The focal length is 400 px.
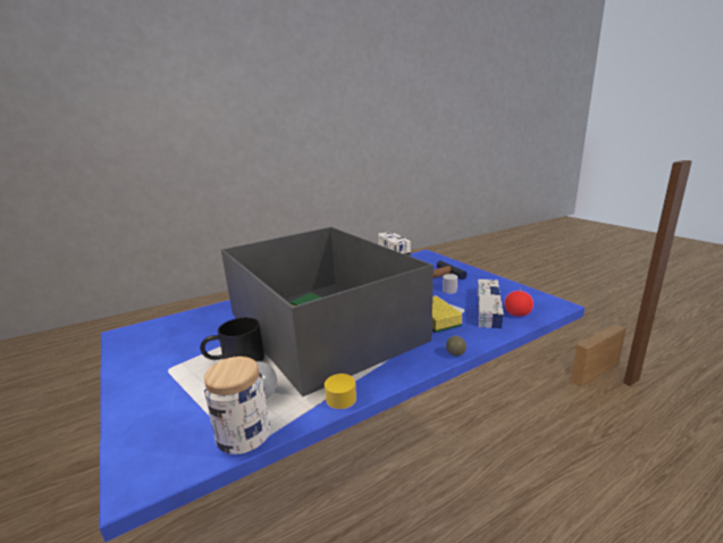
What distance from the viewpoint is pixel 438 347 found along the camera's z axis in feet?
2.685

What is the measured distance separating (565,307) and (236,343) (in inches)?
29.67

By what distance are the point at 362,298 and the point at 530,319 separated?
43.9cm

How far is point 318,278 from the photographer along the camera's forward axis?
1109mm

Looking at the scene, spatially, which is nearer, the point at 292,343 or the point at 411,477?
the point at 292,343

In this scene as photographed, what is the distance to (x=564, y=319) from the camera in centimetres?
91.9

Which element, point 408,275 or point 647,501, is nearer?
point 408,275

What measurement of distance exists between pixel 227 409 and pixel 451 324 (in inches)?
20.06

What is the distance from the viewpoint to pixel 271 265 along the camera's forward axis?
1.019 metres

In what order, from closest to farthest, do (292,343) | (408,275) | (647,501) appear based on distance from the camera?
(292,343)
(408,275)
(647,501)

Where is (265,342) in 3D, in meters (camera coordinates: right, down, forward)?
(-0.195, 0.144, 0.807)

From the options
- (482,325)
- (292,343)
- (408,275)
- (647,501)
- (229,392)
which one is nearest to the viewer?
(229,392)

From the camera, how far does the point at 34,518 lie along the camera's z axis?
4.802 ft

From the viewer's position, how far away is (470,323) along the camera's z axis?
905 millimetres

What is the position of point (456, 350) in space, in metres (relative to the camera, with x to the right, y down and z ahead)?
(0.182, 0.151, 0.763)

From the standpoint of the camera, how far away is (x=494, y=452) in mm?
1646

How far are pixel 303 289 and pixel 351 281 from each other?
0.136m

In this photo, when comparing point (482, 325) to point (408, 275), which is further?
point (482, 325)

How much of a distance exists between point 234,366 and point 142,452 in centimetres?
19.2

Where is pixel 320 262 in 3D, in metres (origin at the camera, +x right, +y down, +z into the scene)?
(-0.113, -0.022, 1.099)

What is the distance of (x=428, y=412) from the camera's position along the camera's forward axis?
1885 mm

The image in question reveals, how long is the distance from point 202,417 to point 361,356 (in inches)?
11.23

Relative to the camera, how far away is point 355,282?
1043 millimetres
